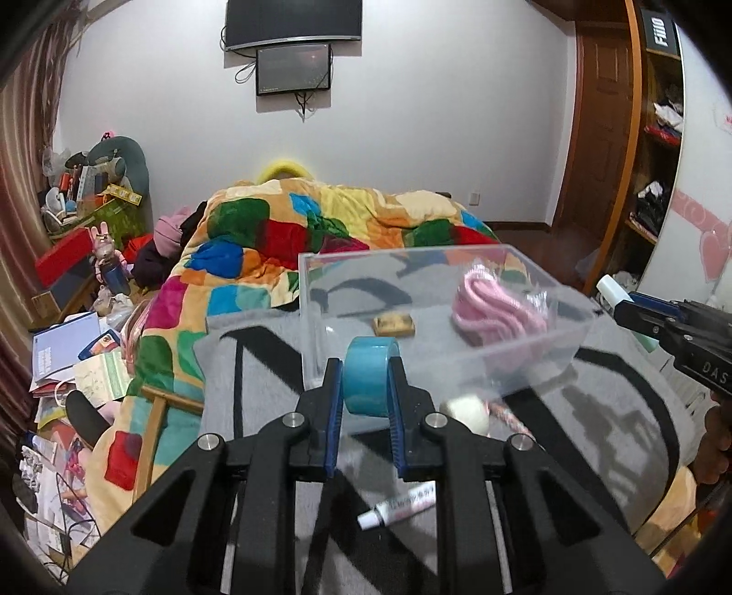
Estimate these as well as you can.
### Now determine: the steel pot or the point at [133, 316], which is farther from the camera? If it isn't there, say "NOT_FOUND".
NOT_FOUND

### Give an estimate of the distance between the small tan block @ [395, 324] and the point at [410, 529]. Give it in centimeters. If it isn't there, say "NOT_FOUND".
19.3 cm

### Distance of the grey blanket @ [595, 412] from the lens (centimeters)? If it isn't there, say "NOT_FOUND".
18.6 cm

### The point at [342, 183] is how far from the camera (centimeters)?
162.7 cm

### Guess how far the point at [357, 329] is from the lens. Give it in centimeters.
29.4 cm

